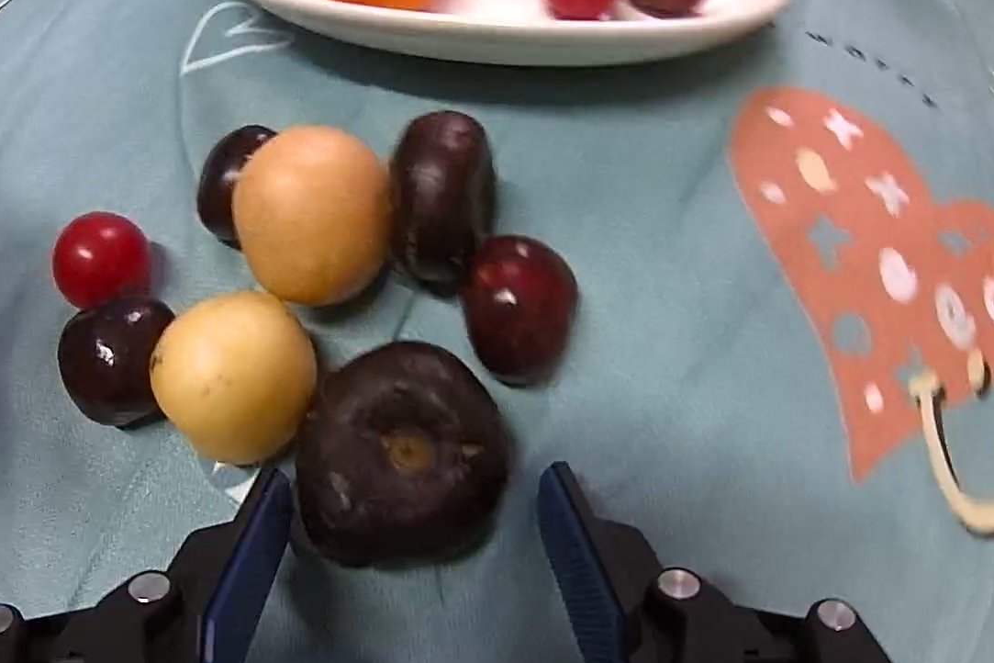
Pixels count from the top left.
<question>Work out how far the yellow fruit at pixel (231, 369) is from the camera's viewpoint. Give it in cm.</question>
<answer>10.8 centimeters</answer>
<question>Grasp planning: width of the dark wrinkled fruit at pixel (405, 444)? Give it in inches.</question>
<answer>1.7 inches</answer>
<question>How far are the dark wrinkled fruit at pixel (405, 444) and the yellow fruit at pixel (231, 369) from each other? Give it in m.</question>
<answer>0.038 meters</answer>
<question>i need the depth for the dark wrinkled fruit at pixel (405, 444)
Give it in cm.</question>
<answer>10.9 centimeters</answer>
